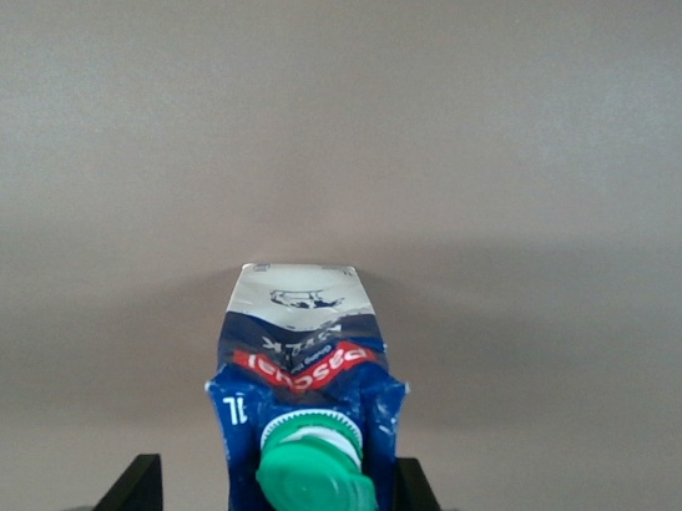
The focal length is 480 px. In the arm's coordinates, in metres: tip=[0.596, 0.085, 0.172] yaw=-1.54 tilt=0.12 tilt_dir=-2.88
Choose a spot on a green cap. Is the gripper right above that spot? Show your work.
Green cap: pixel (313, 484)
Where the gripper would land: (282, 476)
Error right in the picture ≈ 0.009 m
Error up in the picture ≈ 0.016 m
Picture right, in the arm's axes = (cos(yaw), sin(yaw)) = (cos(-1.54), sin(-1.54)) = (0.031, -1.000)
Picture up, in the arm's axes = (-sin(yaw), cos(yaw)) = (1.000, 0.031)
Move = error right · picture right + error up · picture up = 0.009 · (0.031, -1.000) + 0.016 · (1.000, 0.031) = (0.016, -0.009) m
Target = tip + move = (0.596, 0.085) + (0.016, -0.009) = (0.612, 0.076) m
Distance to move = √(0.016² + (-0.009)²) = 0.018 m
Lined up (within 0.02 m)? 0.018 < 0.02, so yes
